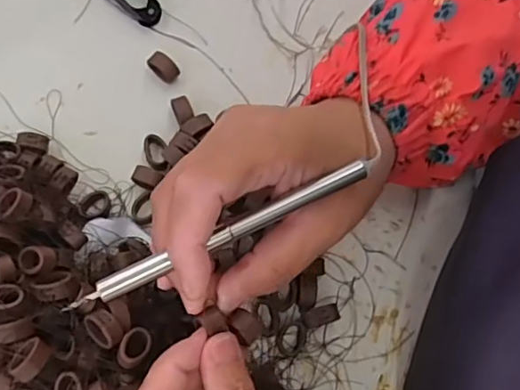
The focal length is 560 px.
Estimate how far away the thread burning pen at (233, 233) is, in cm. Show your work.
Opposite edges: (66, 309), (370, 167)
Actual span across the view: about 14.0 cm
Apparent span = sqrt((370 - 66)^2 + (309 - 167)^2) = 336 px
Depth = focal length * actual span / apparent span = 560 * 14.0 / 336 = 23.3 cm
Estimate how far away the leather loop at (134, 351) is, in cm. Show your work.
Opposite edges: (135, 327), (134, 368)
Actual span across the view: about 2.1 cm
Apparent span = sqrt((135 - 134)^2 + (368 - 327)^2) = 41 px
Depth = focal length * actual span / apparent span = 560 * 2.1 / 41 = 28.7 cm
